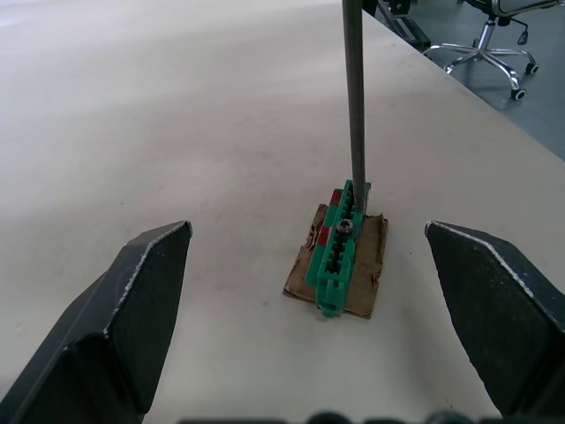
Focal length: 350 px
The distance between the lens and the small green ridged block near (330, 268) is 4in.
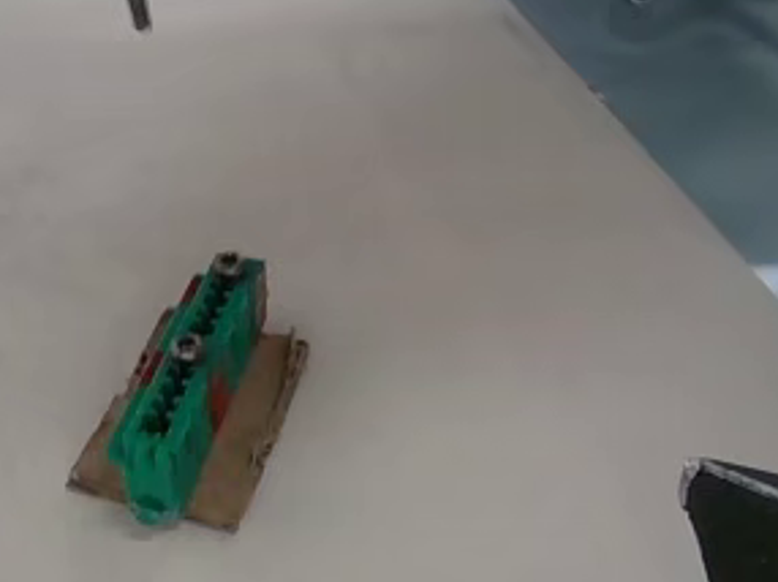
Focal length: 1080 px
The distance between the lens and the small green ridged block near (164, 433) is 6in.
